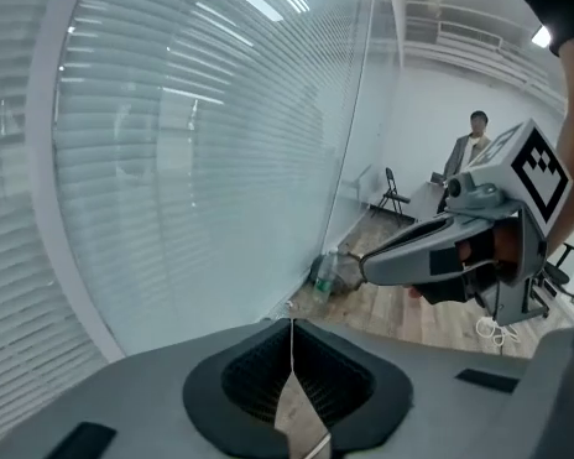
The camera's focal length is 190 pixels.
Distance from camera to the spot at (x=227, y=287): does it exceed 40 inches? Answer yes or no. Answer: No
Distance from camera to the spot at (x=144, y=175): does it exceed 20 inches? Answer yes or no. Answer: No
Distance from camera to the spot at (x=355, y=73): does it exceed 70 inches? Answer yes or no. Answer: No
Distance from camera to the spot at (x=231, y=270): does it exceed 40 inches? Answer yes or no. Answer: No
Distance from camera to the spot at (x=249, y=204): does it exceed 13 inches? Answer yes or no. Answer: Yes
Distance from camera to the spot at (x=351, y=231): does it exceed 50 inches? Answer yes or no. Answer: Yes
